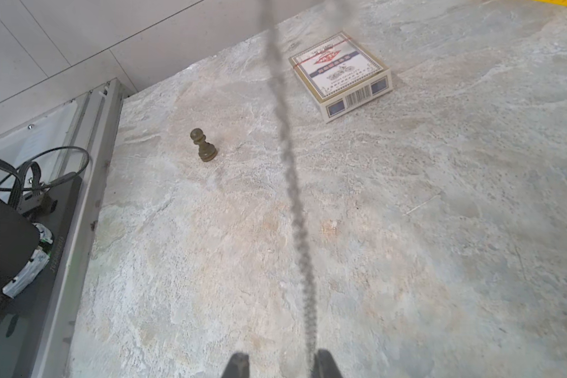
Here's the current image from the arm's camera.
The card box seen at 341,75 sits 29.0 cm from the camera.
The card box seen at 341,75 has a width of 6.3 cm.
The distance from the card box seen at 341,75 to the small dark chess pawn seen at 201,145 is 13.4 cm.
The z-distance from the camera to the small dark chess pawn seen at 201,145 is 30.4 cm.
